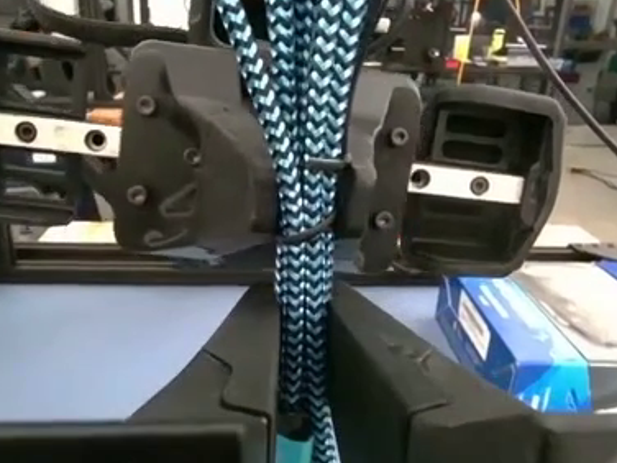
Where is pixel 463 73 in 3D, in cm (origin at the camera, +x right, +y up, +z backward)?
(97.8, 101.2, -351.0)

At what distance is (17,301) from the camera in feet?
1.731

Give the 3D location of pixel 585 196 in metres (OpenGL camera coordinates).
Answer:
(1.609, 0.209, -3.291)

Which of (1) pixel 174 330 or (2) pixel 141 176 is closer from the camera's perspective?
(2) pixel 141 176

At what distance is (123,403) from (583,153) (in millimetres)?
4386

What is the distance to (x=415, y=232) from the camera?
184 mm

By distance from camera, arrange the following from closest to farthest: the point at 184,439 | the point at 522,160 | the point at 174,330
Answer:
the point at 184,439
the point at 522,160
the point at 174,330

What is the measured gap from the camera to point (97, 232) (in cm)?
68.6

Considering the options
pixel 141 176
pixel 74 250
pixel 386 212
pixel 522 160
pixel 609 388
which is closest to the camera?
pixel 141 176

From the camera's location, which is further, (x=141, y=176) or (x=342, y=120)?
(x=141, y=176)

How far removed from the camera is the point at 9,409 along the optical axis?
387 mm

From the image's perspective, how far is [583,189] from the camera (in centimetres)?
339.0

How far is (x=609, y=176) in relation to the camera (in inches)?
143.46

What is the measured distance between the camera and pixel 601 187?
3.437 m

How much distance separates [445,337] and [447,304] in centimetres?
3.0

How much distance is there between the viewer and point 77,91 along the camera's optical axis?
0.155m

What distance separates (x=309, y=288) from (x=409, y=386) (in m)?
0.028

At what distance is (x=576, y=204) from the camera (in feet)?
10.276

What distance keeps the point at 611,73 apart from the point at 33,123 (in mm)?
5392

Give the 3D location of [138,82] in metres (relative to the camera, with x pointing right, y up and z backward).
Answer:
(-0.043, 0.037, -0.131)

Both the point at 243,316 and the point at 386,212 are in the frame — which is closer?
the point at 243,316

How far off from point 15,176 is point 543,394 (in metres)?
0.362

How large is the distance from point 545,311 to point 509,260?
0.292 m
